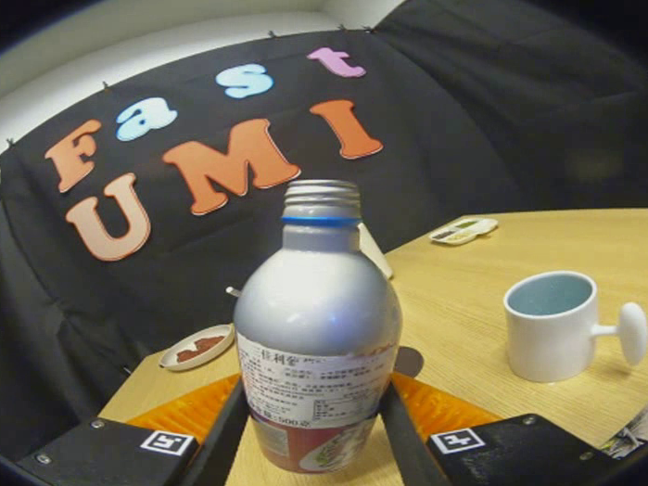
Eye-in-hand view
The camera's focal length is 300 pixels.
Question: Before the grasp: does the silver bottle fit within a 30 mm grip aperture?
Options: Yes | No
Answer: No

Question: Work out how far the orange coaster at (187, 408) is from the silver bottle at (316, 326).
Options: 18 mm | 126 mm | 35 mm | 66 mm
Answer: 66 mm

